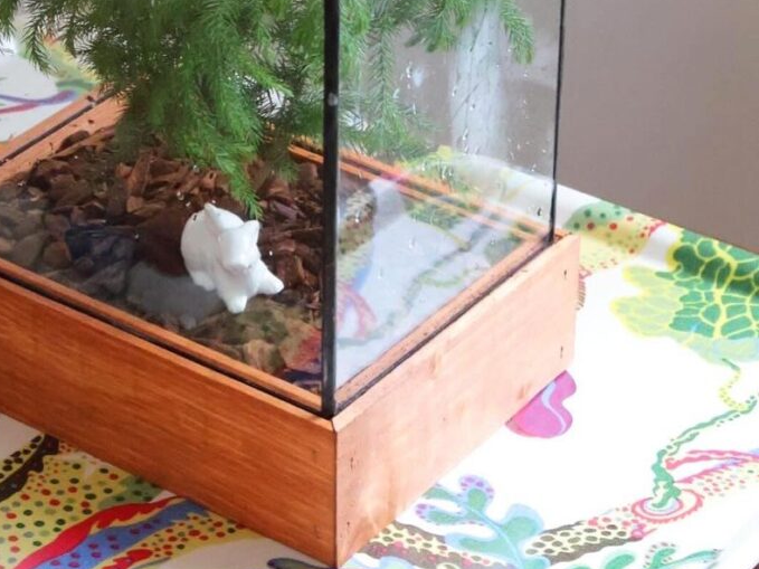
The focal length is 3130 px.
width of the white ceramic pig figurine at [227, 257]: 1.5 in
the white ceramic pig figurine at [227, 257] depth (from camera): 45.5 in
